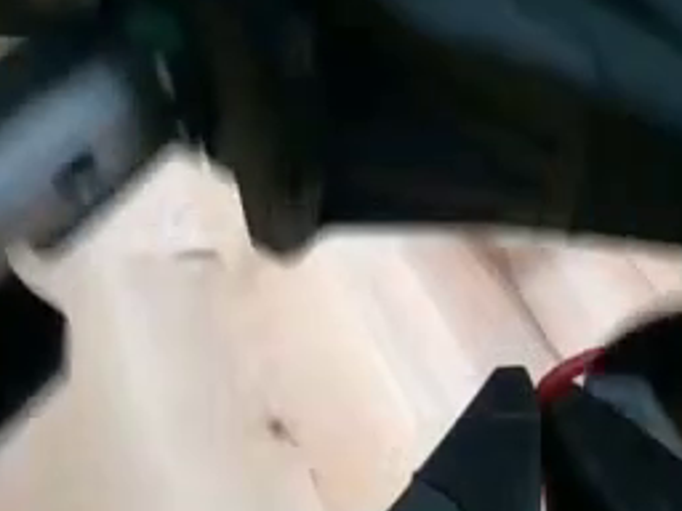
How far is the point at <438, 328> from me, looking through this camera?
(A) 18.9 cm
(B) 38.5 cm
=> B
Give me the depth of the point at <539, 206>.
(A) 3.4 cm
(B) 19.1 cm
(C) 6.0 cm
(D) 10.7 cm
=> D
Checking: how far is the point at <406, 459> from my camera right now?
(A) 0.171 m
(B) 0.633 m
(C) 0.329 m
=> C
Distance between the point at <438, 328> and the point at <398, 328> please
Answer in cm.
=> 1.9 cm
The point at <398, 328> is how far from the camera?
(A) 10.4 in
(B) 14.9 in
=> B
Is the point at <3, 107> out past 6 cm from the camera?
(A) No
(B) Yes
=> B
